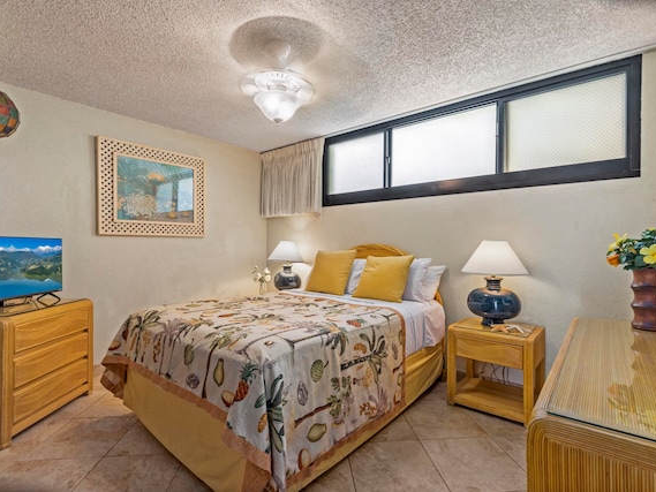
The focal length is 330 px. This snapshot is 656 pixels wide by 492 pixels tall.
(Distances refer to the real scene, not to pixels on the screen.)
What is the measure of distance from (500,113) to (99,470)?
356 cm

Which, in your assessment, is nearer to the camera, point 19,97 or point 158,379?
point 158,379

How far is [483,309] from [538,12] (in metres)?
1.82

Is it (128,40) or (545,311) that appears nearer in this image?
(128,40)

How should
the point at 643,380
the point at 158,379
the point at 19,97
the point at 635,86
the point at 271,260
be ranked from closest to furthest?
the point at 643,380
the point at 158,379
the point at 635,86
the point at 19,97
the point at 271,260

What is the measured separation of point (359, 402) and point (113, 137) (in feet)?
10.8

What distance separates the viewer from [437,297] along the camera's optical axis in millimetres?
2923

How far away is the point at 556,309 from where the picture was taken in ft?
7.98

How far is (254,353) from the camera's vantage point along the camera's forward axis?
1437mm

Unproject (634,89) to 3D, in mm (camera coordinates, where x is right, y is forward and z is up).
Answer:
(2020, 2177, 1033)

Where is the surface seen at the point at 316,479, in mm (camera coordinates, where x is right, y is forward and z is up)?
(-58, 1656, -1167)

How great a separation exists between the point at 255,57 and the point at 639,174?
263 cm

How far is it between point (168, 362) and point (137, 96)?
2308mm

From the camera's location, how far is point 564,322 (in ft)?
7.89

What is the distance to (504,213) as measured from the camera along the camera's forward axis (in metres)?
2.67

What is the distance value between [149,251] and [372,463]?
2974 mm

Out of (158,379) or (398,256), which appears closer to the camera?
(158,379)

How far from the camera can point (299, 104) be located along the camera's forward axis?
239 centimetres

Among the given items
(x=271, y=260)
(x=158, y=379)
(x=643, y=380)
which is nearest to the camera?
(x=643, y=380)

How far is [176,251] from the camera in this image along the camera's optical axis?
12.3ft

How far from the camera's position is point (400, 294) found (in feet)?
8.72

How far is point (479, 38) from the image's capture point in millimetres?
2007

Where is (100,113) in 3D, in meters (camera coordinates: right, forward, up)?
(-2.15, 3.15, 1.25)
